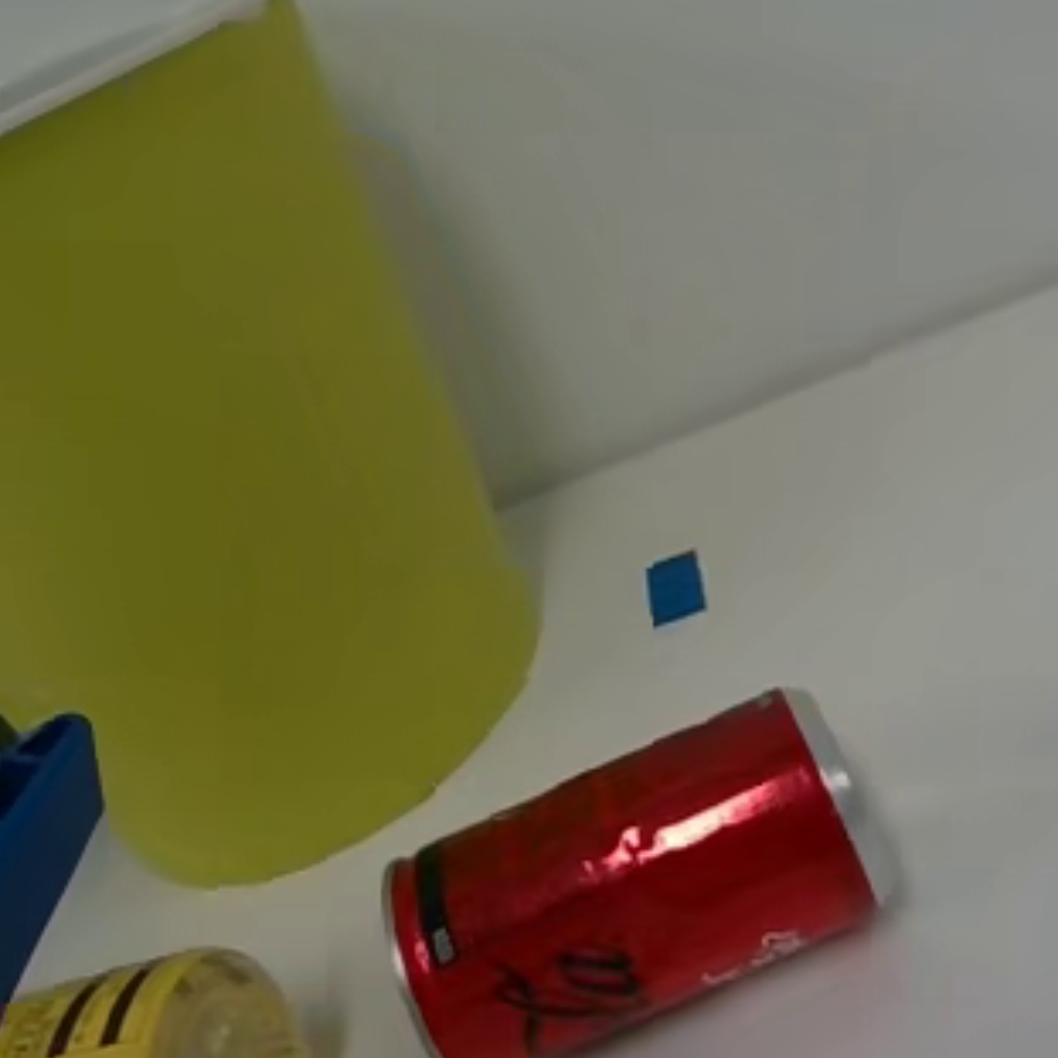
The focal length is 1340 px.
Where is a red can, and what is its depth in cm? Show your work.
Location: (760, 831)
Endpoints: (405, 990), (852, 790)
Apparent size = sqrt((852 - 405)^2 + (990 - 790)^2) = 490 px
Real size ≈ 10.3 cm
Distance from the camera = focal length * real size / apparent size = 1340 * 10.3 / 490 = 28.2 cm
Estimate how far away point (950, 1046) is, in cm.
26.6
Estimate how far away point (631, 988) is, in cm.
28.0
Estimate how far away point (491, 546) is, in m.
0.440
